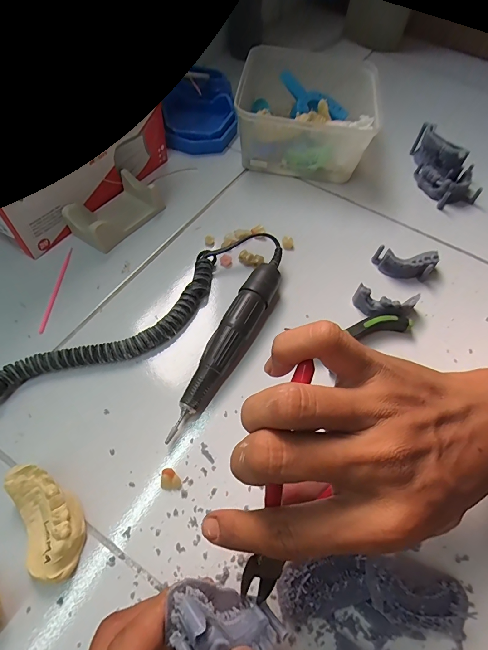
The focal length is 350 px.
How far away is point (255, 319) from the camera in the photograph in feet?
0.965

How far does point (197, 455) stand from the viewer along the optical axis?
0.258m

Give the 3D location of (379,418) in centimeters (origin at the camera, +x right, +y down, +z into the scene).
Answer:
(6.2, 4.3, 15.9)

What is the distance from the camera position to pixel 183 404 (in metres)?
0.261

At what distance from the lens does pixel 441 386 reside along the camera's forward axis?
18.7 cm

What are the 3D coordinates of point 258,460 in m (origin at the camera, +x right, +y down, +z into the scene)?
(0.006, 0.058, 0.150)

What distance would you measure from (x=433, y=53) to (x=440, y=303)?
22.11 inches

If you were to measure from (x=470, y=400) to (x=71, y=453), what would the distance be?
0.855 feet

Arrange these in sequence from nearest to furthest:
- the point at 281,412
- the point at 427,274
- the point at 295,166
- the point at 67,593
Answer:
the point at 281,412 < the point at 67,593 < the point at 427,274 < the point at 295,166

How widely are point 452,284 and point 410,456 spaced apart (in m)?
0.261

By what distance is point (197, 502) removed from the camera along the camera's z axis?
0.796 ft

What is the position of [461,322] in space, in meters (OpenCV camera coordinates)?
(0.205, -0.002, 0.330)

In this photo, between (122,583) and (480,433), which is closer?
(480,433)

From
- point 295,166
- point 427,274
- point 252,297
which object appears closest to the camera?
point 252,297

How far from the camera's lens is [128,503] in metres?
0.240

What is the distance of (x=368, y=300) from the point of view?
0.319m

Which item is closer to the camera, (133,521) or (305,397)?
(305,397)

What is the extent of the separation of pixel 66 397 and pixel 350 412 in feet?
0.724

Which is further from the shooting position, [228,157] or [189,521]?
[228,157]

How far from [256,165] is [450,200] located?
0.735 feet

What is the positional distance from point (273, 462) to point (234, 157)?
0.393 meters

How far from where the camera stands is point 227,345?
0.914 feet

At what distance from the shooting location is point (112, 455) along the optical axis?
25.5 cm
